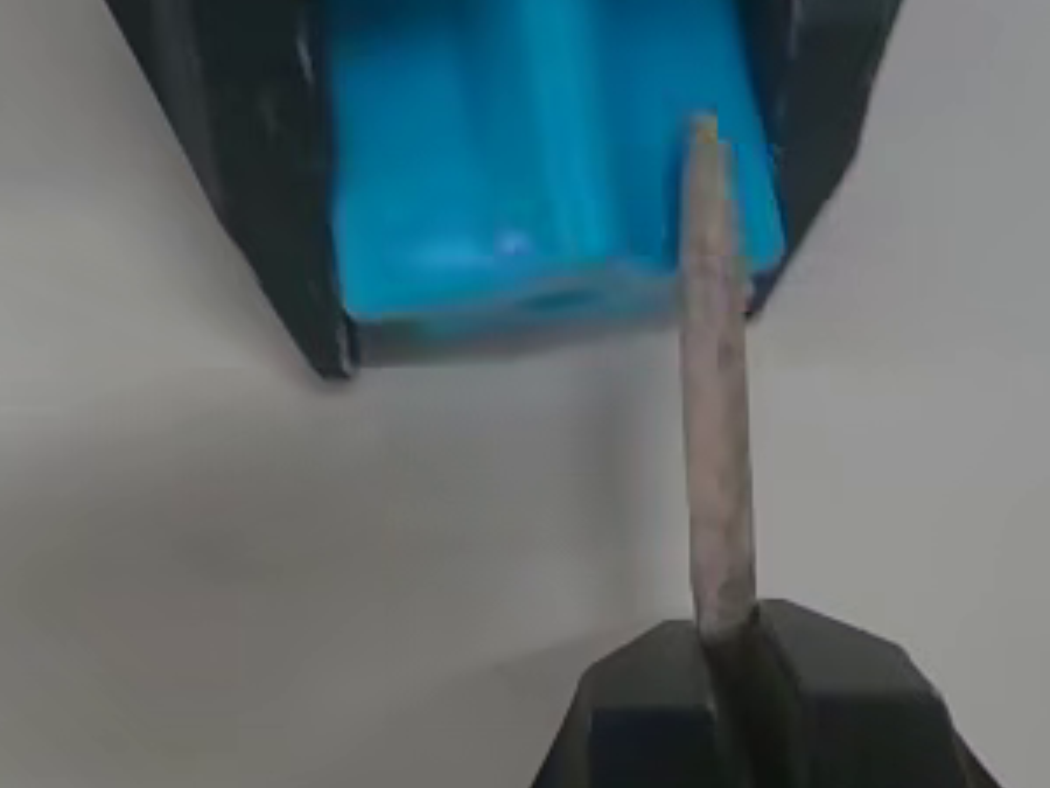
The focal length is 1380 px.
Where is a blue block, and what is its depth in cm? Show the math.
Position in the image: (530, 19)
Edges: (330, 95), (744, 50)
Apparent span = sqrt((744 - 330)**2 + (95 - 50)**2) = 416 px
Actual span ~ 2.9 cm
Distance from the camera = focal length * actual span / apparent span = 1380 * 2.9 / 416 = 9.6 cm
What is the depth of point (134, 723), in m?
0.107
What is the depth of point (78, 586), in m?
0.108
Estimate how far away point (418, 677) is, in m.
0.110
